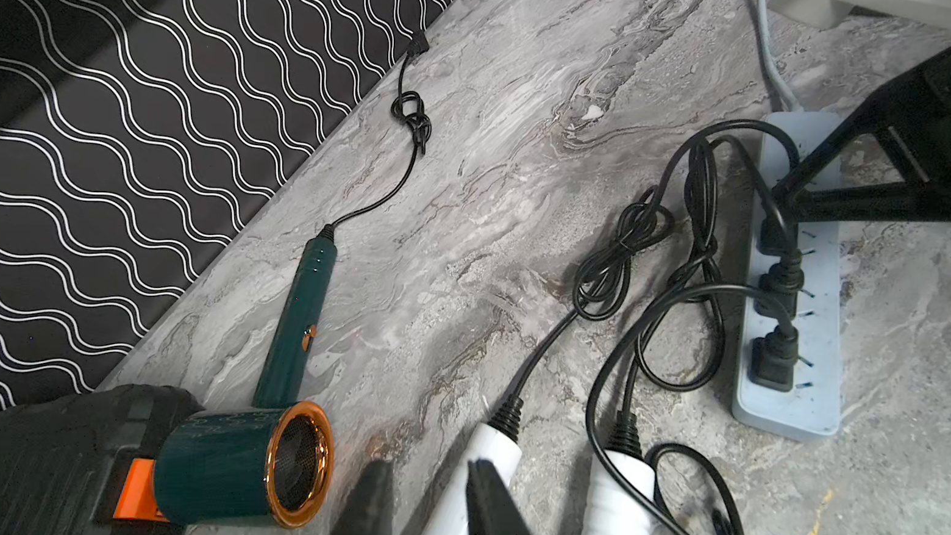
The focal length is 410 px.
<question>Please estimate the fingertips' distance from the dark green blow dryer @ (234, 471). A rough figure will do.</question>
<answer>23 cm</answer>
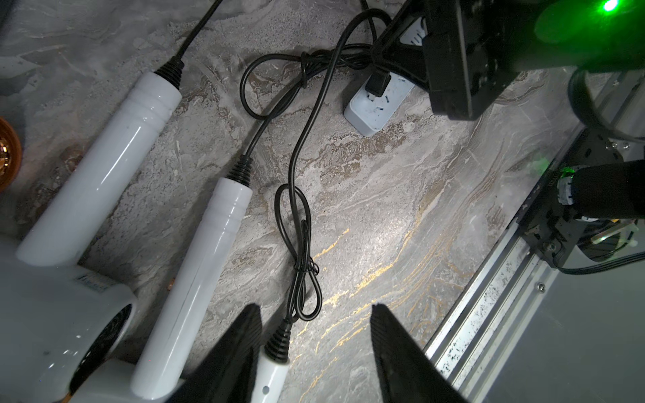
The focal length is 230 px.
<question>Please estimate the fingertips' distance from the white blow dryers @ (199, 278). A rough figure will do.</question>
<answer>14 cm</answer>
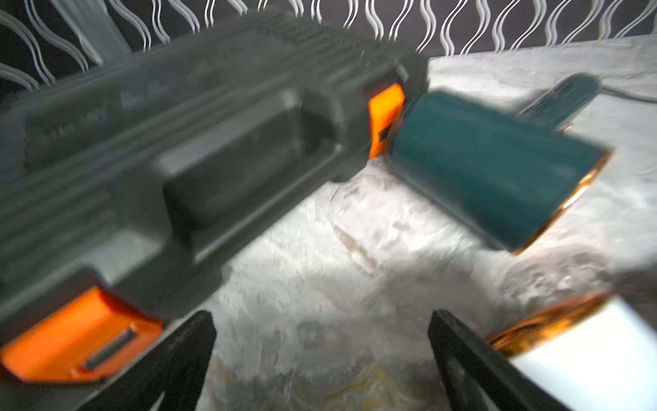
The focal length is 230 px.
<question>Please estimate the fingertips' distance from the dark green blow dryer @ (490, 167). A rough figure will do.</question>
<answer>12 cm</answer>
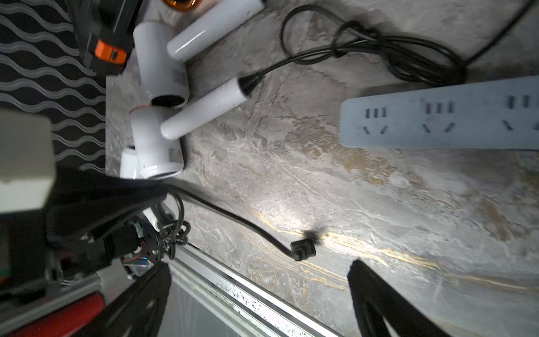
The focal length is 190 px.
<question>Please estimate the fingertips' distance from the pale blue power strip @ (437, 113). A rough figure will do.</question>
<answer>17 cm</answer>
